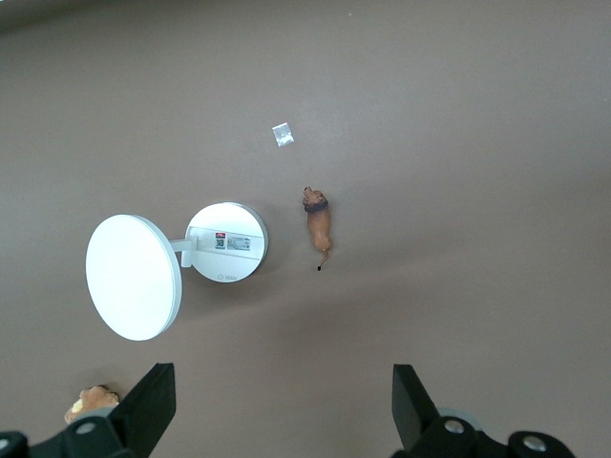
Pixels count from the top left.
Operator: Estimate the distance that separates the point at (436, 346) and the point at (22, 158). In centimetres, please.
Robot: 71
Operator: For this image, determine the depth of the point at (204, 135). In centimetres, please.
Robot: 55
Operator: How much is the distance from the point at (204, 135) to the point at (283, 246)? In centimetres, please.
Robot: 20
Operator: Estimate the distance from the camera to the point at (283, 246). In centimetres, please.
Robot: 57
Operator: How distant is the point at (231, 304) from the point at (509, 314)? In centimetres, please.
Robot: 43
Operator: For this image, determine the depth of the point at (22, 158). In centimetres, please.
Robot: 57
